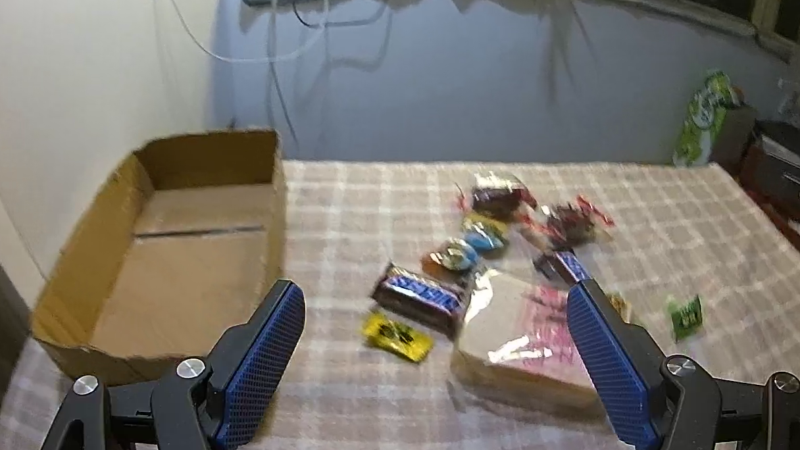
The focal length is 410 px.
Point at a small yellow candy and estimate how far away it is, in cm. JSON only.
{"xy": [397, 337], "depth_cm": 26.1}
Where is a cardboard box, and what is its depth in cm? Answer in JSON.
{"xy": [174, 254], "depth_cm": 29.8}
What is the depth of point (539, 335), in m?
0.235
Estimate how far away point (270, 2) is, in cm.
69.3
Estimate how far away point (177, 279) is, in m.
0.277
